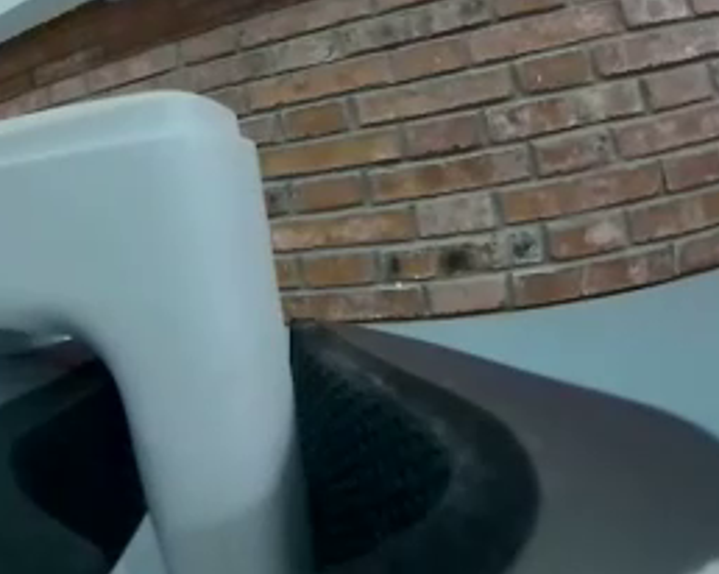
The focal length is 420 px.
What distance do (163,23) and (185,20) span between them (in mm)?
52

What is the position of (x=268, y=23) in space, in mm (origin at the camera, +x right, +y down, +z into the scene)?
(-133, -418, 574)

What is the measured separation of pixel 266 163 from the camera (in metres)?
0.635

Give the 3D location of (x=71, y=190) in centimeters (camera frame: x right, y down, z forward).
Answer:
(-5.0, -1.4, 6.1)

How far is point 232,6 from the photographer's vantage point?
1.884ft

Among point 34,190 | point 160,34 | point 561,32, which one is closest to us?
point 34,190

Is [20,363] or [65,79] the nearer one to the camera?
[20,363]

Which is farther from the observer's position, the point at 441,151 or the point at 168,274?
the point at 441,151

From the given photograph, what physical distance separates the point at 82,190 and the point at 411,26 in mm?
614

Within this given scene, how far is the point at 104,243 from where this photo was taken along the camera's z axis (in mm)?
64

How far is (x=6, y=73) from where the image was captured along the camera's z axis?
0.691 m

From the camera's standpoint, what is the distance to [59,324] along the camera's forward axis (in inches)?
2.71

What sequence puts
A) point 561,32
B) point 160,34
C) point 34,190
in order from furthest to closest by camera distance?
1. point 160,34
2. point 561,32
3. point 34,190

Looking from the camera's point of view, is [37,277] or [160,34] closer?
[37,277]

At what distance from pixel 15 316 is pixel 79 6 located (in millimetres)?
953

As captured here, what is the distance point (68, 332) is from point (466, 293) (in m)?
0.595

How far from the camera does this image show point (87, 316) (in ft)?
0.223

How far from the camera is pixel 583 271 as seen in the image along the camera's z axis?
594 millimetres

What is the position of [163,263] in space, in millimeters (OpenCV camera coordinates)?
(-33, -3, 68)

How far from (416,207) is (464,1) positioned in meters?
0.310

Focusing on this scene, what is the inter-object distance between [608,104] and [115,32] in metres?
0.874

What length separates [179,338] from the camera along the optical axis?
73mm

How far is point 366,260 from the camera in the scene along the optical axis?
64.4cm
